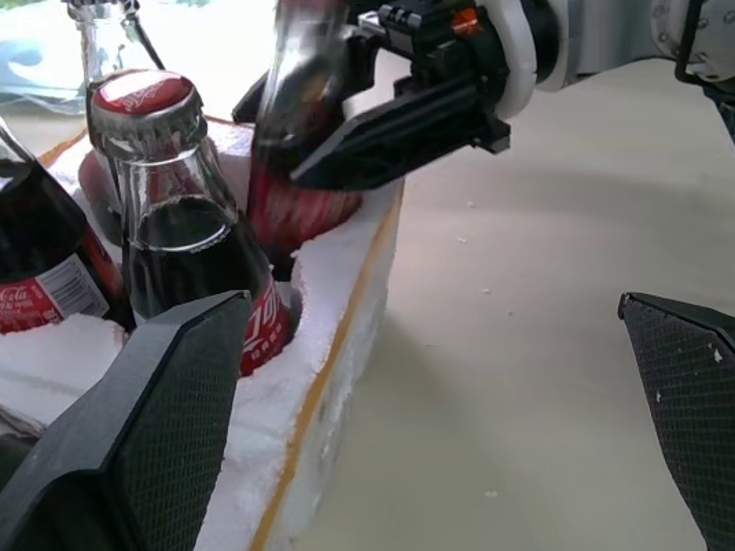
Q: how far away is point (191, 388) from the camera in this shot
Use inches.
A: 3 inches
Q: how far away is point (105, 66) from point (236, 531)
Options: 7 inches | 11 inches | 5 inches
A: 7 inches
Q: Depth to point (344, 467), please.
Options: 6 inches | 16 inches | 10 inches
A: 10 inches
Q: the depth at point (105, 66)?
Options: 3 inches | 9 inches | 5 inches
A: 9 inches
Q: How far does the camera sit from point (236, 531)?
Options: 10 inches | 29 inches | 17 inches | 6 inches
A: 6 inches
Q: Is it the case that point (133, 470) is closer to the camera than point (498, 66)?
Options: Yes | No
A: Yes
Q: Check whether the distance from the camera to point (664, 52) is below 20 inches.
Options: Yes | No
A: Yes
